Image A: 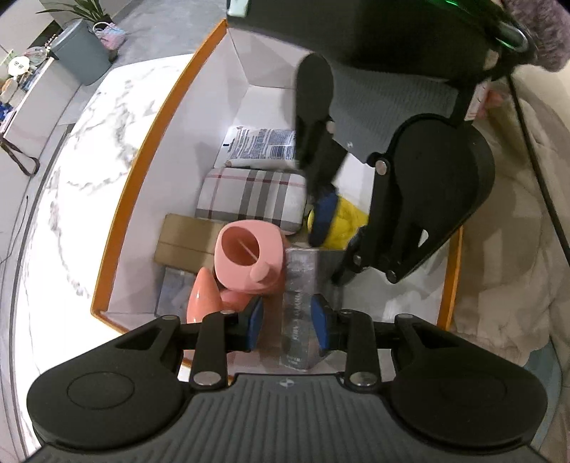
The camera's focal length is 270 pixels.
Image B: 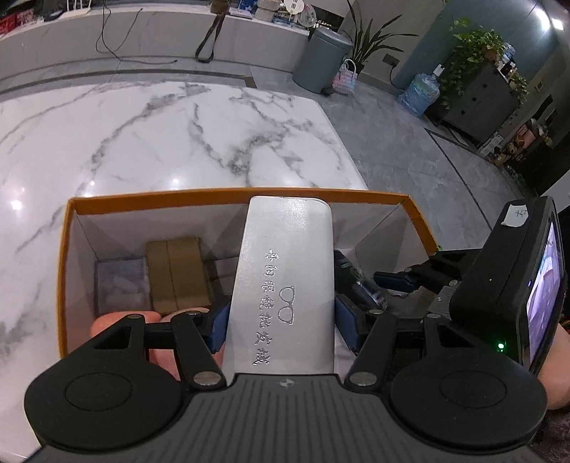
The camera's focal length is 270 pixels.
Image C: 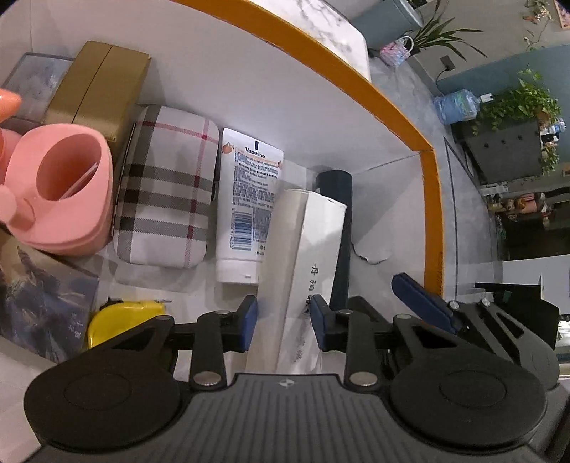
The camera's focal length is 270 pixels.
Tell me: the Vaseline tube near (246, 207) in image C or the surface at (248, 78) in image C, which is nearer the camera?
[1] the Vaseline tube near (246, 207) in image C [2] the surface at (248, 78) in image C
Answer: 2
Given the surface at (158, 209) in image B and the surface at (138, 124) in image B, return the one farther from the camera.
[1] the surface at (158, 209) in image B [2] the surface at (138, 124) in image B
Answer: 2
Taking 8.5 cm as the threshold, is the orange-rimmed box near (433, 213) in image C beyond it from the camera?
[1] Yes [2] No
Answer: 1
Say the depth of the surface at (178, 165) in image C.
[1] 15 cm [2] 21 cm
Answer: 1
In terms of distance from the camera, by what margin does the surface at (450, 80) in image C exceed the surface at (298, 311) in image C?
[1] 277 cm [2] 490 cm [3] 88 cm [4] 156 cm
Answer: 4
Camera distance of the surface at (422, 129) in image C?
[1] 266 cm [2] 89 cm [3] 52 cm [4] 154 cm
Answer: 4
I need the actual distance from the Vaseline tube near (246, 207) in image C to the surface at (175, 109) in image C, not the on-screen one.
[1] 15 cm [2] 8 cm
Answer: 2
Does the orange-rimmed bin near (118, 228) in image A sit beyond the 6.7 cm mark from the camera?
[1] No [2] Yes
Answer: 2
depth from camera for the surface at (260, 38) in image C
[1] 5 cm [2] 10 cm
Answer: 2
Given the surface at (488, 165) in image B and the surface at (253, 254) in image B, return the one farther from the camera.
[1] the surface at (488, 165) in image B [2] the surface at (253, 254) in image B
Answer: 1
